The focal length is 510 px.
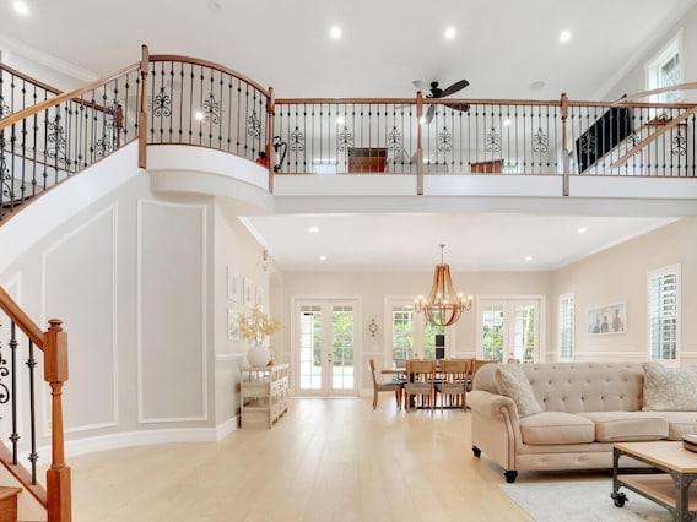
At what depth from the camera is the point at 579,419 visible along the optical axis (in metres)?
4.43

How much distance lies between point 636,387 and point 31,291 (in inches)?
231

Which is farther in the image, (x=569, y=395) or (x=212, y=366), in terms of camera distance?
(x=212, y=366)

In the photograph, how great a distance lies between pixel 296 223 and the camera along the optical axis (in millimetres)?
7363

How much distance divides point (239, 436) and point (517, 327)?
7858 mm

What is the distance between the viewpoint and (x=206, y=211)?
6106mm

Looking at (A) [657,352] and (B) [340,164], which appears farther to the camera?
(B) [340,164]

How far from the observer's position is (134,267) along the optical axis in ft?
18.9

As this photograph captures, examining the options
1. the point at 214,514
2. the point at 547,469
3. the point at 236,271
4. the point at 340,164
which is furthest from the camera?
the point at 340,164

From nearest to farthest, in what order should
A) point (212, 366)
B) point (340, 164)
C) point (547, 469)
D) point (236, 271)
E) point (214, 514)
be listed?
point (214, 514) → point (547, 469) → point (212, 366) → point (236, 271) → point (340, 164)

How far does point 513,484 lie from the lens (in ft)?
13.8

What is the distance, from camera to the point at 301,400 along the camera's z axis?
10.7 m

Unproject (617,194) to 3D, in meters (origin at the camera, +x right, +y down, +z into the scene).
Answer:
(3.47, -0.86, 6.57)

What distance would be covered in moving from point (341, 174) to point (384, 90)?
10.4 feet

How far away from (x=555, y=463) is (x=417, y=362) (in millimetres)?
4244

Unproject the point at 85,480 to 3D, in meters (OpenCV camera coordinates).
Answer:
(-2.17, 1.82, 4.25)

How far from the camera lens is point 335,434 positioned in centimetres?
657

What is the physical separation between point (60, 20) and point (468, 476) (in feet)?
24.5

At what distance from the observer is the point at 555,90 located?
29.8 feet

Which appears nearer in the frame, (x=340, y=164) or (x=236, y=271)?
(x=236, y=271)

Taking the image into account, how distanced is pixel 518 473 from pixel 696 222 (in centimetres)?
428

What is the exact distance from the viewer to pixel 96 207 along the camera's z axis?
17.6 ft

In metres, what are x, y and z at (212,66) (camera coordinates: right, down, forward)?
(-1.55, -2.22, 5.87)
